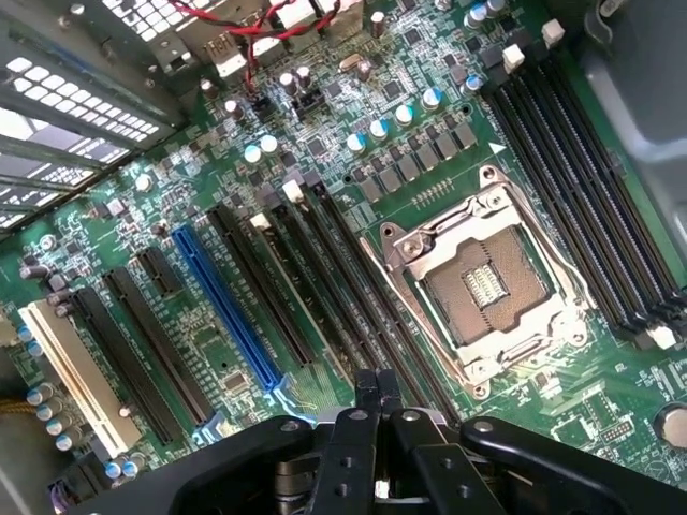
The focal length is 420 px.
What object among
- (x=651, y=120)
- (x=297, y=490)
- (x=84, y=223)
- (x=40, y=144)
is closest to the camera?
(x=297, y=490)

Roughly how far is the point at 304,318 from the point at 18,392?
152mm

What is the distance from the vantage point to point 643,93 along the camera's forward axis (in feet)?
0.60

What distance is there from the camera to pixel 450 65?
202 mm

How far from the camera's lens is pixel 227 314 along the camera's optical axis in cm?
20.3

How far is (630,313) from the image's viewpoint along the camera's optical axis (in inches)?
8.06

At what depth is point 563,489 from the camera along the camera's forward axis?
8.5 cm

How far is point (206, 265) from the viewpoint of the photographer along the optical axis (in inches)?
7.96

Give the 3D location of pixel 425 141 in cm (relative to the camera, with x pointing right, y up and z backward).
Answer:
(4.0, 5.9, -20.5)

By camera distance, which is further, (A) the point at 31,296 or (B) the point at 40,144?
(A) the point at 31,296

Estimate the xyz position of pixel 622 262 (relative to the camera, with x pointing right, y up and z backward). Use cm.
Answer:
(13.8, 0.0, -20.7)

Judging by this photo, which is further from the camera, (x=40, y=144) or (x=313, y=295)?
(x=313, y=295)

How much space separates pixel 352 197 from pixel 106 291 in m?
0.13

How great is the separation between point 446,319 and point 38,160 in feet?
0.62

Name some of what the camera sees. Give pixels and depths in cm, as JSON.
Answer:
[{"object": "green motherboard", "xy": [354, 161], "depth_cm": 20.7}, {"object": "bare silver processor socket", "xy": [483, 291], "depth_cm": 20.9}]

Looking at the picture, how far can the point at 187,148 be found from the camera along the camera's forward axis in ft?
0.69

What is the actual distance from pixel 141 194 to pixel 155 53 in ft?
0.22

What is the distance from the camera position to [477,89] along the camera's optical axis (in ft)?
0.64
